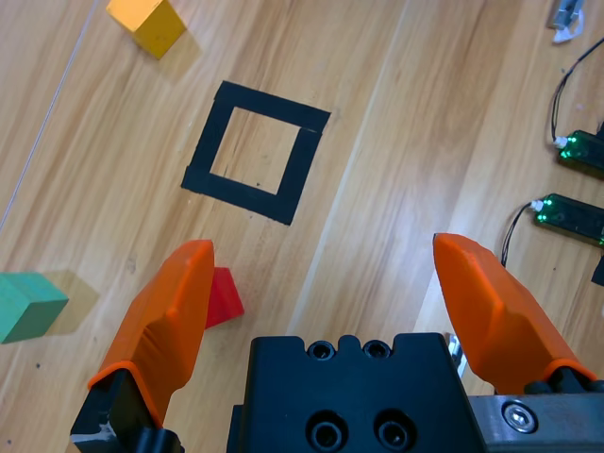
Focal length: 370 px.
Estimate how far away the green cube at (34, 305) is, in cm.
31.2
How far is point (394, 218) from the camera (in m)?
0.296
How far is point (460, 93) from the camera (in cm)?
30.1
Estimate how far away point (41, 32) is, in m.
0.361
